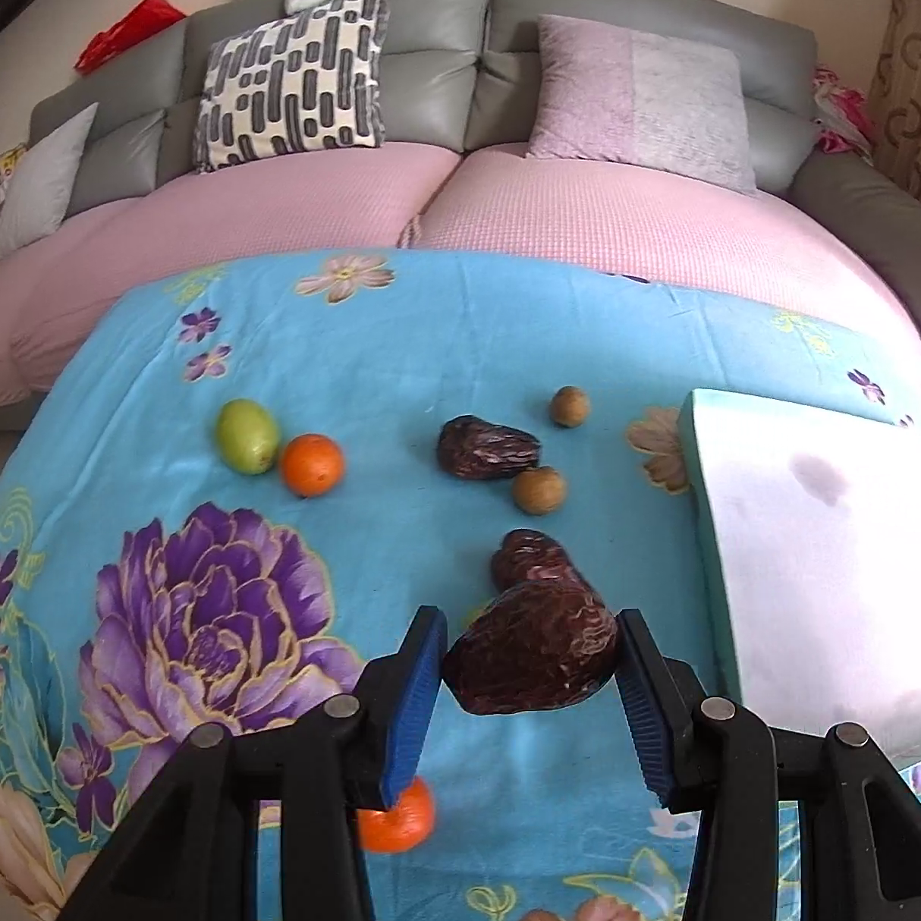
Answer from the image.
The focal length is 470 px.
Suppose an object were set at the exact midpoint of the green fruit at (x=248, y=432) and the dark brown wrinkled date at (x=476, y=449). Would it show up right of the green fruit at (x=248, y=432) in the image? yes
Bucketing x into two bins where bin 0 is the left half, which does the orange at (x=311, y=463) fall in, column 0 or column 1? column 0
If someone behind the camera can't find the orange at (x=311, y=463), should I say check to the left or right of the dark brown wrinkled date at (x=476, y=449)? left
